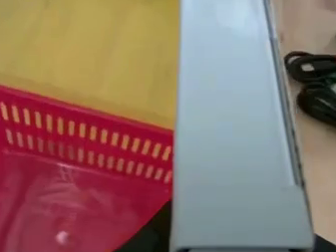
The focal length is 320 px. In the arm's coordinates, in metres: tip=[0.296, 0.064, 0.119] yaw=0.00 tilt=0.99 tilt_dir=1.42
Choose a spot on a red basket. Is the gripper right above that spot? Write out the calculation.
Red basket: pixel (15, 191)
Where the gripper would land: (216, 201)
Gap right in the picture ~ -0.101 m
Gap up in the picture ~ 0.051 m
Picture right, in the arm's axes = (cos(yaw), sin(yaw)) = (cos(0.00), sin(0.00)) = (1.000, 0.000)
Picture up, in the arm's axes = (-sin(yaw), cos(yaw)) = (0.000, 1.000)
Move = gap right * picture right + gap up * picture up = -0.101 * (1.000, 0.000) + 0.051 * (0.000, 1.000) = (-0.101, 0.051) m
New position = tip + move = (0.296, 0.064) + (-0.101, 0.051) = (0.195, 0.115) m
Length of the move = sqrt((-0.101)**2 + 0.051**2) = 0.113 m
Lined up (within 0.02 m)? 0.113 >= 0.02, so no
